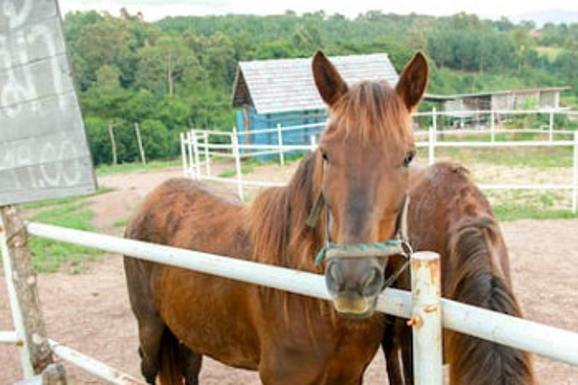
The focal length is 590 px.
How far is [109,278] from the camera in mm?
7939

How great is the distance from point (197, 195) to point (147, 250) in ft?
3.92

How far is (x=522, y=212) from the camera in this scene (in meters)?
10.2

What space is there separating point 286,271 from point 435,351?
1.91ft

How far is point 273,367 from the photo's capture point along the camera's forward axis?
242cm

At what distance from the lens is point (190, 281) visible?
9.98ft

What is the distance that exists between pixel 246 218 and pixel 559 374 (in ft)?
9.75

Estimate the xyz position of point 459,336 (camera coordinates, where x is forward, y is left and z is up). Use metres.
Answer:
(2.03, -0.61, -0.52)

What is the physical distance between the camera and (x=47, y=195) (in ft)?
9.35

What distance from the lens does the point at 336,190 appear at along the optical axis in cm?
179

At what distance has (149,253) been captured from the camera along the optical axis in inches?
92.9

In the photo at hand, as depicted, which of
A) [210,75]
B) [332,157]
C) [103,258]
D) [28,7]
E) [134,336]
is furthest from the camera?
[210,75]

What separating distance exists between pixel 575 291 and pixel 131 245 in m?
5.19

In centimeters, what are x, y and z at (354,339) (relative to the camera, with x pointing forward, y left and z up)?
(230, -26, -59)

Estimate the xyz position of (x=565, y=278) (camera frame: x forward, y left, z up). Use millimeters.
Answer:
(6470, -3185, -982)

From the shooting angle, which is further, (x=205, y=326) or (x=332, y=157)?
(x=205, y=326)

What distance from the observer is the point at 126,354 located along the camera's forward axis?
5304 mm

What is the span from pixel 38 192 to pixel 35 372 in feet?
3.03

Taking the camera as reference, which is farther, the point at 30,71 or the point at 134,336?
the point at 134,336

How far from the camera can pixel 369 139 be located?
181cm

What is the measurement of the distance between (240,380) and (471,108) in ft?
113

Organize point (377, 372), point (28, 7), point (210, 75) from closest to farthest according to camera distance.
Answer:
point (28, 7)
point (377, 372)
point (210, 75)

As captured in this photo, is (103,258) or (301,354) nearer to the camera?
(301,354)
